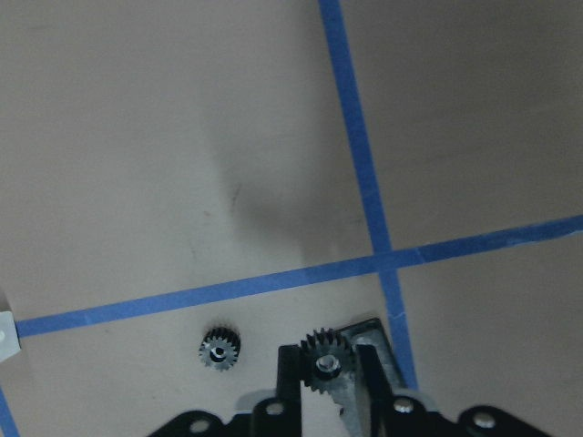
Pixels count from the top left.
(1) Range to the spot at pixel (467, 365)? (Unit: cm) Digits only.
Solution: 23.8
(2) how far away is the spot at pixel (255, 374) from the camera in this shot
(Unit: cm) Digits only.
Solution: 24.4
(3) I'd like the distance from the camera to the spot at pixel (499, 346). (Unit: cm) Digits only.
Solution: 23.6
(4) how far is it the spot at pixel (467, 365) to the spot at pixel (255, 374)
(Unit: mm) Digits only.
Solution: 121
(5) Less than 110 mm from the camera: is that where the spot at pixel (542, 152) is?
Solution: no
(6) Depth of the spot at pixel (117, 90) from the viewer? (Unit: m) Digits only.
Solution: 0.215
